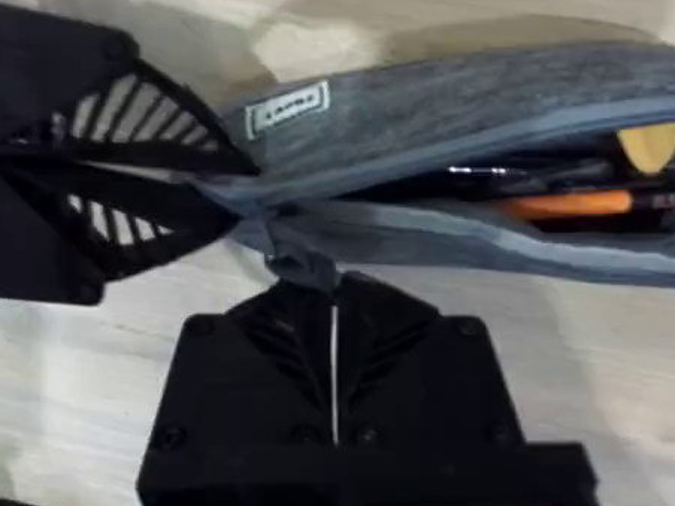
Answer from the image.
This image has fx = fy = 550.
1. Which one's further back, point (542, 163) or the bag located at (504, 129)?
Point (542, 163)
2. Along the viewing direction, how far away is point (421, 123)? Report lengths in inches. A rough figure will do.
Approx. 8 in
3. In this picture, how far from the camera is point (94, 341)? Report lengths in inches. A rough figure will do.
Approx. 13 in
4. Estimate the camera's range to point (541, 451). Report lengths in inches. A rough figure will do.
Approx. 4 in
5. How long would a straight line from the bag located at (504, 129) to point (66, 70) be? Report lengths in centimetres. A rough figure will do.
Approx. 13 cm
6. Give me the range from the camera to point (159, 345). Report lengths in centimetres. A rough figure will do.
Approx. 32 cm
